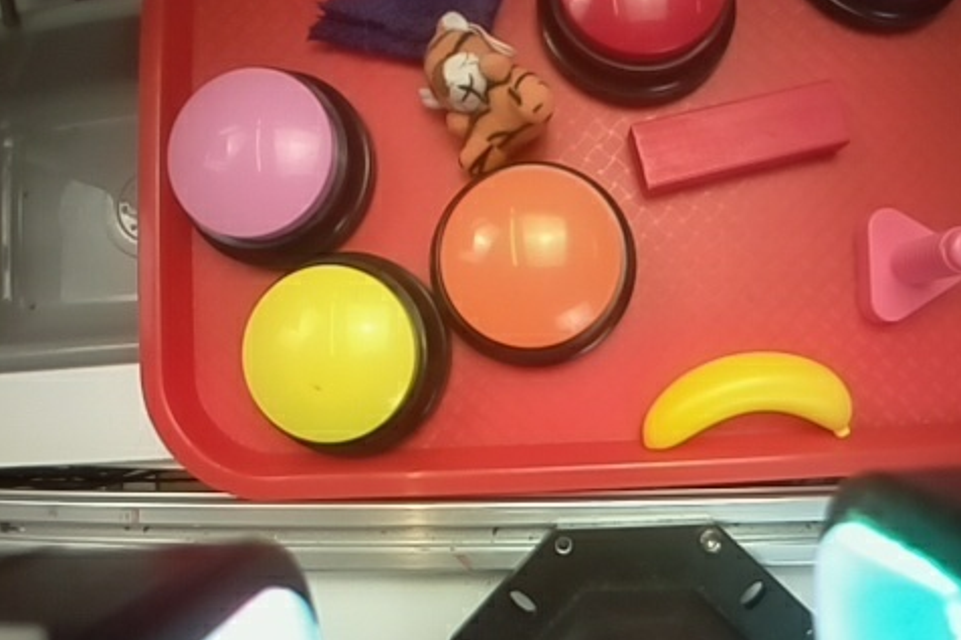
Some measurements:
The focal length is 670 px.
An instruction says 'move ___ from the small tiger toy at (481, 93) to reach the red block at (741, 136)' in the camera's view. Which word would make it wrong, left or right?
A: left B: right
A

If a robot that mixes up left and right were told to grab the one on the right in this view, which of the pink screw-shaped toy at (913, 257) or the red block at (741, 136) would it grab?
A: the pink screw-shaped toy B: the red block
B

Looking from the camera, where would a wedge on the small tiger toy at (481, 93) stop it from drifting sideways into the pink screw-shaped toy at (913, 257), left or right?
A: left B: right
B

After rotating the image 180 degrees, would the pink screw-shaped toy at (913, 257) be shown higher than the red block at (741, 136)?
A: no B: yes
B

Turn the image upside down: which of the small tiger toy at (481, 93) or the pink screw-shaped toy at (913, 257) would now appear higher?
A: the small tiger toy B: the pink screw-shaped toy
B

